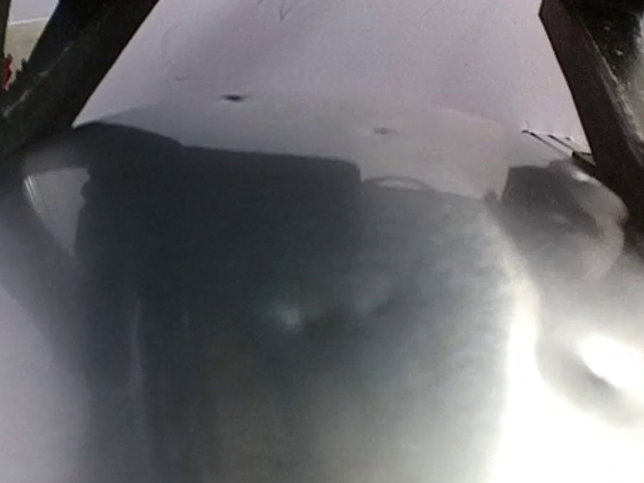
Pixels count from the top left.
The depth of the surface at 242,40 is 55 cm.
From the surface at 61,91 to the surface at 292,31 it is 53 cm.
The distance between the lens and the surface at 178,13 is 53 cm.
Of the surface at 49,64 and the surface at 292,31, the more remote from the camera is the surface at 292,31.
